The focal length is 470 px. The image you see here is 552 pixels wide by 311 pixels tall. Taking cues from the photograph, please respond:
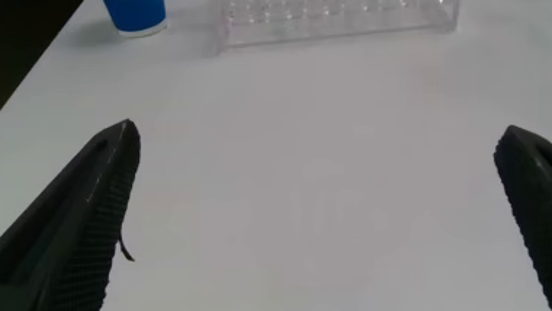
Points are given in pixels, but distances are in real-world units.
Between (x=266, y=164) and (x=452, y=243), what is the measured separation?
0.445ft

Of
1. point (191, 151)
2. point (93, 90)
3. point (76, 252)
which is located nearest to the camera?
point (76, 252)

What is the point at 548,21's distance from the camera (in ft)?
1.483

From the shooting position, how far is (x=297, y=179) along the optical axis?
32.6 centimetres

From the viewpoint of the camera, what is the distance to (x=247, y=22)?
18.13 inches

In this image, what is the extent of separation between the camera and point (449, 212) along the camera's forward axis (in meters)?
0.289

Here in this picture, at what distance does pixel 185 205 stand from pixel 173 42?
245 mm

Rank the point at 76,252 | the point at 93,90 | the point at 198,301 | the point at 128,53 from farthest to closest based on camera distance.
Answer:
1. the point at 128,53
2. the point at 93,90
3. the point at 198,301
4. the point at 76,252

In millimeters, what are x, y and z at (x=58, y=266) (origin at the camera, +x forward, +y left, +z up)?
(77, 36, -18)

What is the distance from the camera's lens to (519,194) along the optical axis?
0.110m

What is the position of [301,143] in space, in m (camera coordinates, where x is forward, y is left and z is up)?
(0.354, -0.019, 0.009)

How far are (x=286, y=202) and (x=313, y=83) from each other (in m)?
0.142

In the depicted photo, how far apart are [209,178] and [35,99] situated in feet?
0.728

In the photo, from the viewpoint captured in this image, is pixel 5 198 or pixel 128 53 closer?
pixel 5 198

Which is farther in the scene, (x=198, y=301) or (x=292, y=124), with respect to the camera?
(x=292, y=124)

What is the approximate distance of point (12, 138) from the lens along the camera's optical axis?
0.399 m

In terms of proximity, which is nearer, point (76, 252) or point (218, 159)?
point (76, 252)

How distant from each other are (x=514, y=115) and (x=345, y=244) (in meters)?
0.177

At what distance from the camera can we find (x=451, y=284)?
0.252 metres

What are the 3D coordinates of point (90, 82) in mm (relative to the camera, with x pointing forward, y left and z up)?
(457, 181, 72)

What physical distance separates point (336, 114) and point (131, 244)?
0.184 meters

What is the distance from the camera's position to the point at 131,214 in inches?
12.47

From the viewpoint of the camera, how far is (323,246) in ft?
0.921
